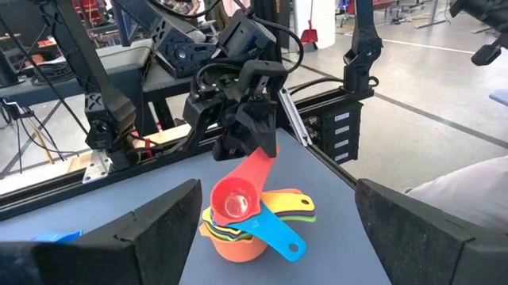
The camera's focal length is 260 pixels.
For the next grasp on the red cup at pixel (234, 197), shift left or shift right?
I'm going with left.
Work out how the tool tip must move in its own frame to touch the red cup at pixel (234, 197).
Shift 3.8 cm left, 11.4 cm down and 18.0 cm forward.
